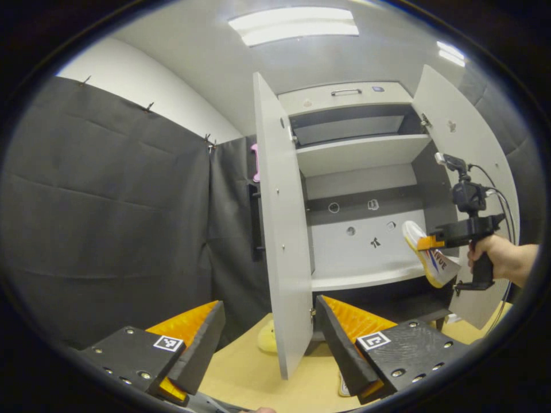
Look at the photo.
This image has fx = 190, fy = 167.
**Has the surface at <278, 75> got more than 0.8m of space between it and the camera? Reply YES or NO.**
YES

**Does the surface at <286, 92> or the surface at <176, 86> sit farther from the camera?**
the surface at <176, 86>

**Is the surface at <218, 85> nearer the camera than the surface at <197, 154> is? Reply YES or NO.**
NO

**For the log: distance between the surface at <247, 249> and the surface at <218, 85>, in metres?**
approximately 1.96m

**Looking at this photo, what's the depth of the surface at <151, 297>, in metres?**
approximately 0.65m

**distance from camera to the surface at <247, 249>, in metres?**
approximately 1.05m

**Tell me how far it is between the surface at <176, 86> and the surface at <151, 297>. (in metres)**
approximately 2.04m

